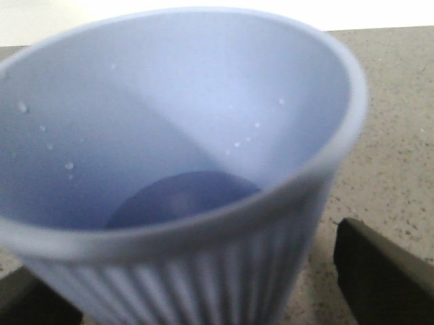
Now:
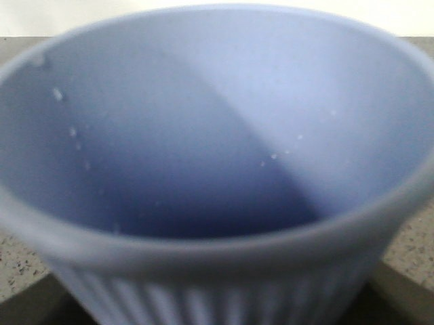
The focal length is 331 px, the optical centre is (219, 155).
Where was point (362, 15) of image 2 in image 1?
[301, 16]
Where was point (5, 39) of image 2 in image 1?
out of view
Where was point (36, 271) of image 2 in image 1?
hidden
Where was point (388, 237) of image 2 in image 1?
on the gripper
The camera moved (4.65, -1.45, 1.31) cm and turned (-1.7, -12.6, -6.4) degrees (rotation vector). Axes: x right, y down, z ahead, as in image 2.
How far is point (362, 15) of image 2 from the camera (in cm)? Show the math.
Same point in image 1: (301, 16)
Lens distortion: small
Without the rotation = (301, 16) rotated by (1.7, 12.6, 6.4) degrees = (404, 6)
Shift in x = 404 − 362 = 42 px
Pixels from centre = 404 − 219 = 185 px
Depth = (focal length × move right − pixels from centre × move ahead) ÷ shift = (331 × 4.65 − 185 × 1.31) ÷ 42 = (1539.15 − 242.35) ÷ 42 = 1296.8 ÷ 42 = 30.9 cm
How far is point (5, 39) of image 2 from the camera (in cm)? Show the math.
Same point in image 1: out of view, so can't triangulate
Estimated depth ≈ 44.4 cm
